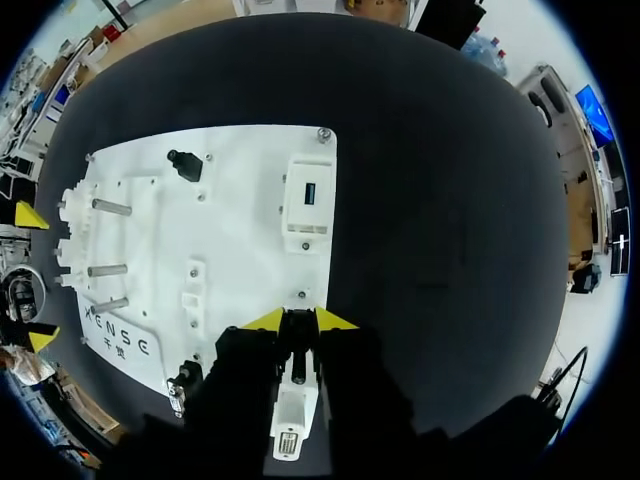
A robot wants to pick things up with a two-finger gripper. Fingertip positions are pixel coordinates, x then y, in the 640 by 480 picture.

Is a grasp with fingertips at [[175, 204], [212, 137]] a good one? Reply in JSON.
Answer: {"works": true}

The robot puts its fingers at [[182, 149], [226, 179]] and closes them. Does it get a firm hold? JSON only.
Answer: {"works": true}

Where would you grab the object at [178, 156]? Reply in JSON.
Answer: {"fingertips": [[182, 193], [212, 152]]}

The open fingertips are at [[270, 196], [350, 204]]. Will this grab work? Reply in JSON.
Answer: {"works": true}

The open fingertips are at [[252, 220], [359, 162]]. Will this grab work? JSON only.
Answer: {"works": true}

